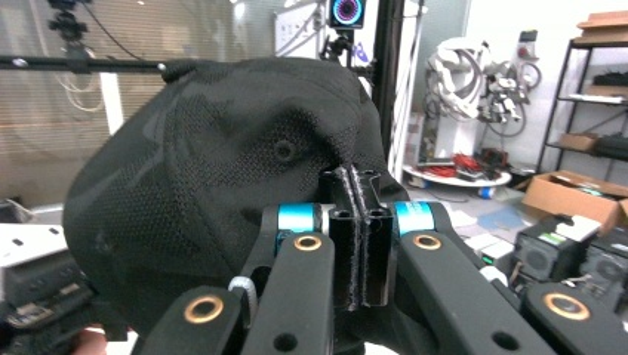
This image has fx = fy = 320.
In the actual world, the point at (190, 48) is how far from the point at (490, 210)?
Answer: About 2.47 m.
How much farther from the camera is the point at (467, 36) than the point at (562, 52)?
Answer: About 0.56 m.
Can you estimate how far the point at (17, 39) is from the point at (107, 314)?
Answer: About 2.16 m.
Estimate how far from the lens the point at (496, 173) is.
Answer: About 2.79 m.
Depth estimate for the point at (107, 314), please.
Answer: About 0.25 m.
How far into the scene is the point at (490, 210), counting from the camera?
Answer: About 2.43 m.
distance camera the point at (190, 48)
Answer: About 2.17 m.
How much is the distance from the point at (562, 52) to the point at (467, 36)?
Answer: About 0.85 m.
